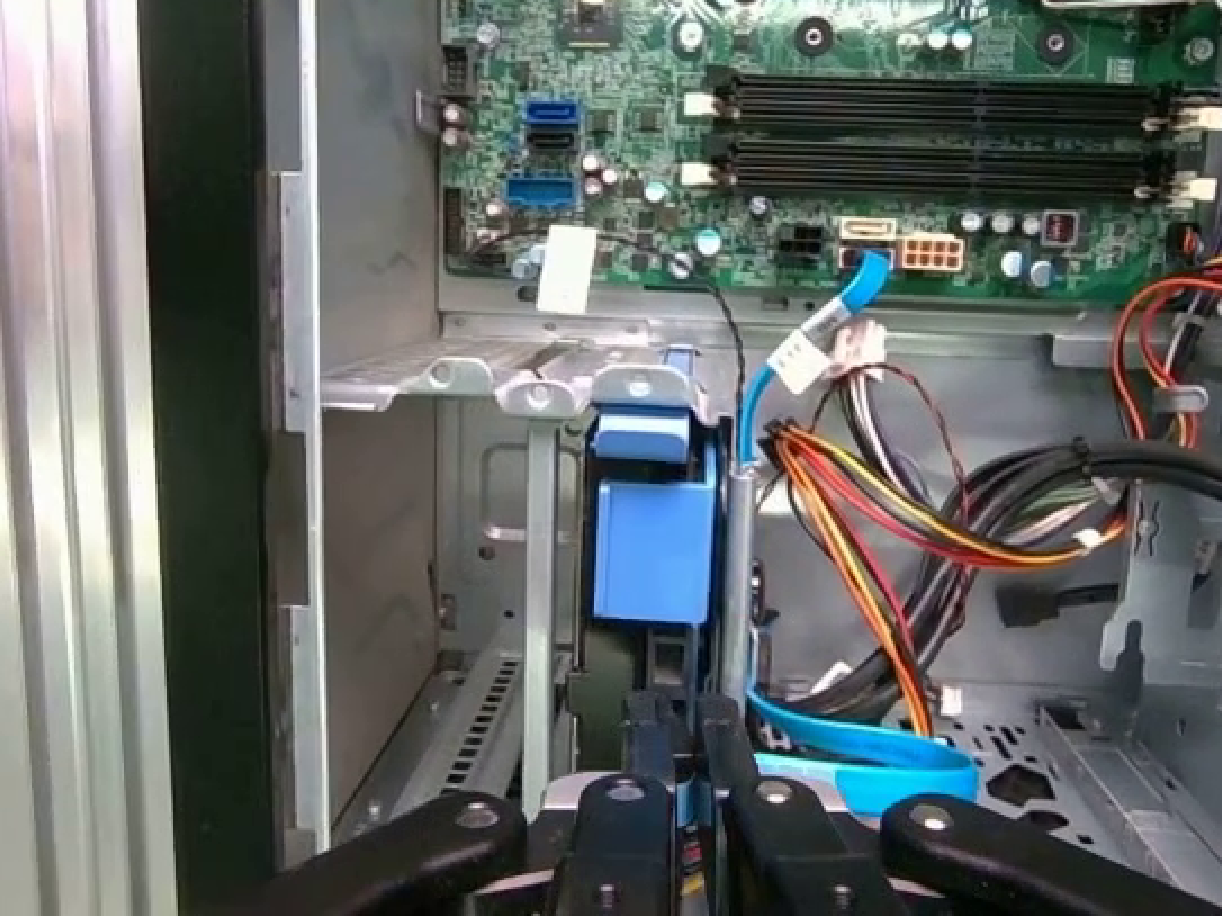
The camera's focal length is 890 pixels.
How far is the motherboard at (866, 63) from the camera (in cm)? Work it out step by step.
Actual span: about 24.1 cm
Opposite edges: (444, 51), (1213, 73)
Span in the image = sqrt((1213 - 444)^2 + (73 - 51)^2) = 769 px
Distance = focal length * actual span / span in the image = 890 * 24.1 / 769 = 27.9 cm
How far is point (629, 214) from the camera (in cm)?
29.2
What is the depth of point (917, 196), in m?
0.282
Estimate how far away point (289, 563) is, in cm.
15.8
